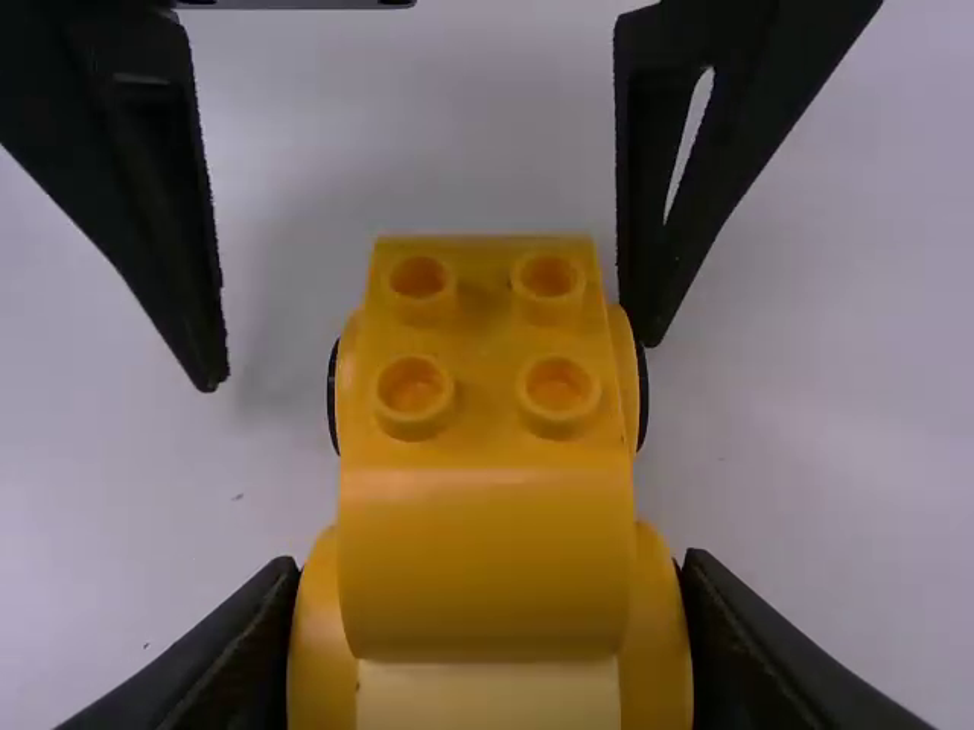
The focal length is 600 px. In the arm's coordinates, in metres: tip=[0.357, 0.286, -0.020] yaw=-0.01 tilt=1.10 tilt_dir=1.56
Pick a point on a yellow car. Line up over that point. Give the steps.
Yellow car: pixel (483, 533)
Spot straight below the gripper: (493, 590)
Gap right in the image ~ 0.000 m
Gap up in the image ~ -0.003 m
Image right, in the arm's axes = (cos(yaw), sin(yaw)) = (cos(-0.01), sin(-0.01)) = (1.000, -0.010)
Image up, in the arm's axes = (-sin(yaw), cos(yaw)) = (0.010, 1.000)
Move = gap right * image right + gap up * image up = 0.000 * (1.000, -0.010) + (-0.003) * (0.010, 1.000) = (0.000, -0.003) m
Goal = tip + move = (0.357, 0.286) + (0.000, -0.003) = (0.357, 0.283) m
Length of the move = sqrt(0.000**2 + (-0.003)**2) = 0.003 m
Lined up before the move (within 0.02 m)? 0.003 < 0.02, so yes
